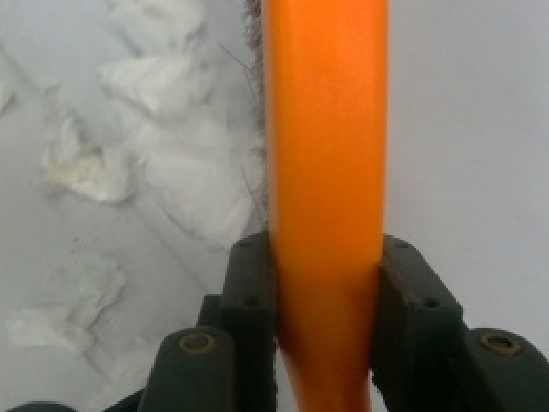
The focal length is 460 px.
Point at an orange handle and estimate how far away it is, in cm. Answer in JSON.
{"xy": [324, 30], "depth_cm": 8.3}
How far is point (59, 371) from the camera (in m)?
0.18
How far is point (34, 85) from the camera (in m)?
0.19
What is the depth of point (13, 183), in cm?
18.9
